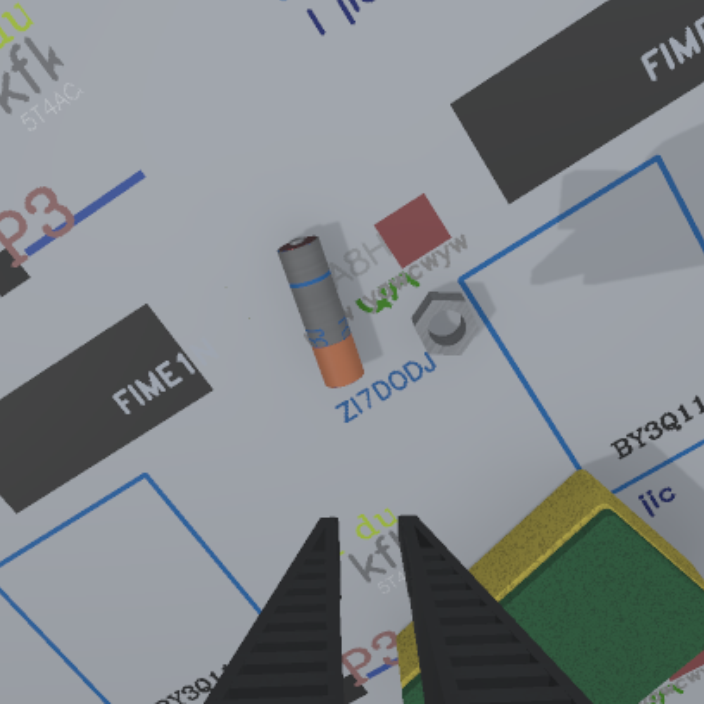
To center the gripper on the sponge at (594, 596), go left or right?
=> Right
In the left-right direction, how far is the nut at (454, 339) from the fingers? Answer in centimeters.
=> 3.5 centimeters to the right
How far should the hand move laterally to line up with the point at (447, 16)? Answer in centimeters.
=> 3.1 centimeters to the right
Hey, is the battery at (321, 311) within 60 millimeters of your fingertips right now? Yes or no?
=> No
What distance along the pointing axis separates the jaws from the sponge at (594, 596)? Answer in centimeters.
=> 5.9 centimeters
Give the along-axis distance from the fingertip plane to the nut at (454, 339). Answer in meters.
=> 0.087 meters
